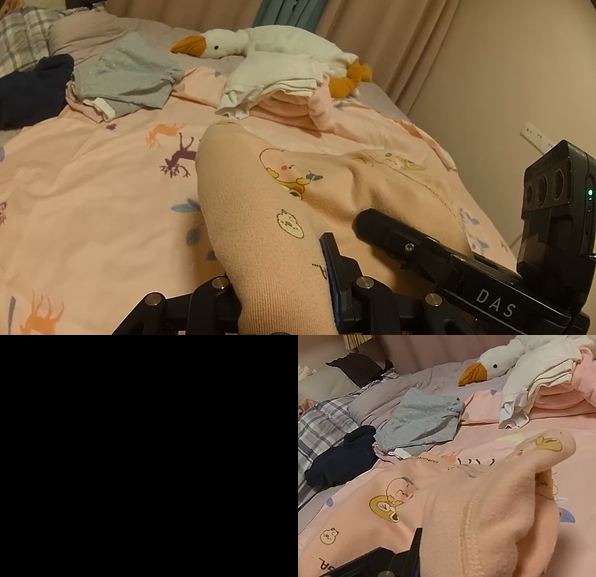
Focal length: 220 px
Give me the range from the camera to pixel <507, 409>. about 0.535 metres
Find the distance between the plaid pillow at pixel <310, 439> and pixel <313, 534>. about 0.473 metres
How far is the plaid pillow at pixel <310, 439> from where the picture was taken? about 0.793 metres
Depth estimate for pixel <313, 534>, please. about 0.473 metres
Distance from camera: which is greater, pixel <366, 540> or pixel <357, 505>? pixel <357, 505>
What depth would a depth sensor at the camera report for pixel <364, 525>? about 0.140 metres
